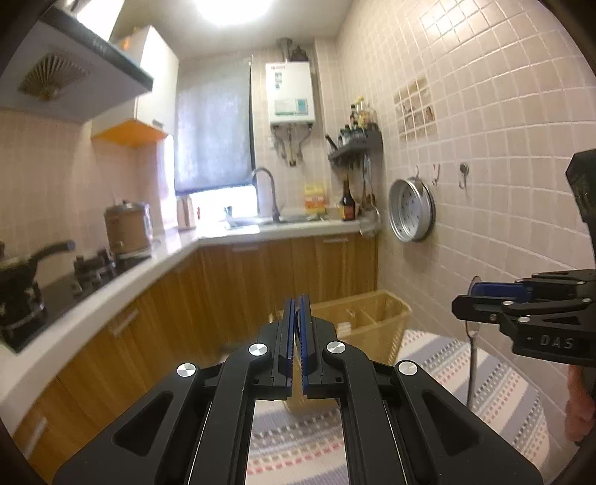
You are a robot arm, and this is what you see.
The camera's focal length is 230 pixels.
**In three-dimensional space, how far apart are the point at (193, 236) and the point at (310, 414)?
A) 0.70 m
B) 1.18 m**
B

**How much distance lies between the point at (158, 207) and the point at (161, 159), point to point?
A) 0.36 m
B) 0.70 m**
A

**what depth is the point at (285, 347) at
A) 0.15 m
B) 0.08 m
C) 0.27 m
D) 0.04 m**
B

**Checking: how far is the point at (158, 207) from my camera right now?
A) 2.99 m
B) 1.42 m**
B

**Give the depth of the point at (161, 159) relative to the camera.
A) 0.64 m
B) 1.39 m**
B

